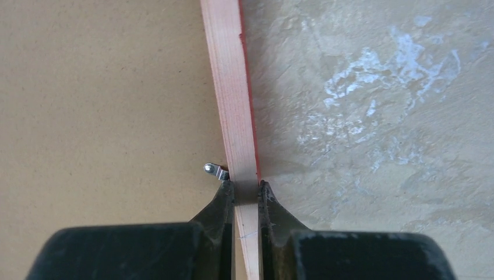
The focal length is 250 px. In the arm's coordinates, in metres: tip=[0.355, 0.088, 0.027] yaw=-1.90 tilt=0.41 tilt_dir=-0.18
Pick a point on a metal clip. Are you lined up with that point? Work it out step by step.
Metal clip: at (213, 169)
Where the gripper would land: (250, 176)
Gap right in the picture ~ -0.022 m
Gap up in the picture ~ 0.006 m
Picture right, in the arm's axes = (cos(yaw), sin(yaw)) = (cos(-1.90), sin(-1.90)) = (-0.323, -0.946)
Picture up, in the arm's axes = (-sin(yaw), cos(yaw)) = (0.946, -0.323)
Move = gap right * picture right + gap up * picture up = -0.022 * (-0.323, -0.946) + 0.006 * (0.946, -0.323) = (0.013, 0.019) m
Goal = tip + move = (0.355, 0.088) + (0.013, 0.019) = (0.368, 0.107) m
Distance to move = sqrt(0.013**2 + 0.019**2) = 0.023 m
Lined up (within 0.02 m)? 0.023 >= 0.02, so no
